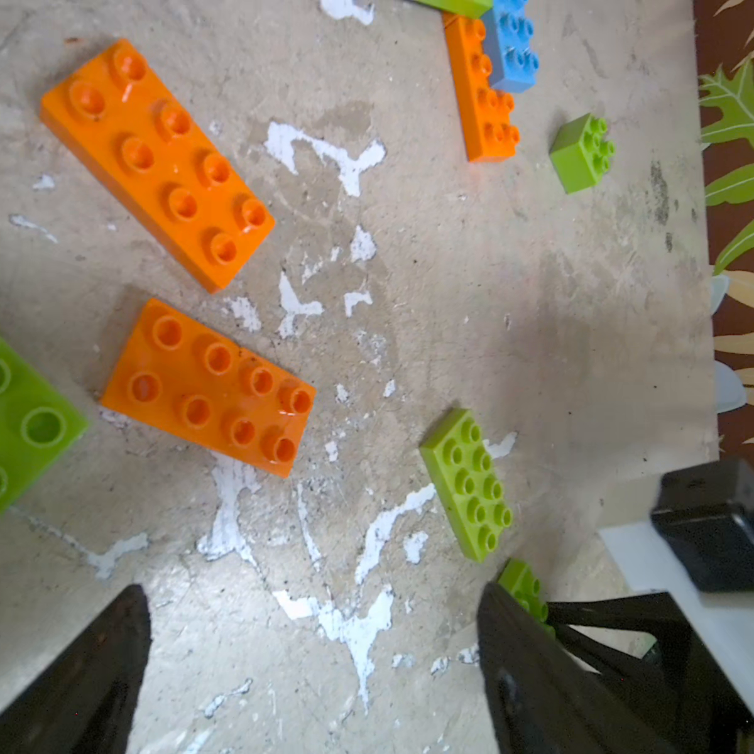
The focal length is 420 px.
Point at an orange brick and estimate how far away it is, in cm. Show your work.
Position in the image: (208, 389)
Edge pixels: (123, 350), (304, 429)
Size in pixels = √((304 − 123)² + (429 − 350)²) = 197 px
Real size ≈ 6.3 cm
Distance from the camera = focal length × real size ÷ size in pixels = 420 × 6.3 ÷ 197 = 13.4 cm
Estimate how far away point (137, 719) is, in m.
0.124
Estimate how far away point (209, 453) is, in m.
0.139
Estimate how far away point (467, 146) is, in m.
0.224
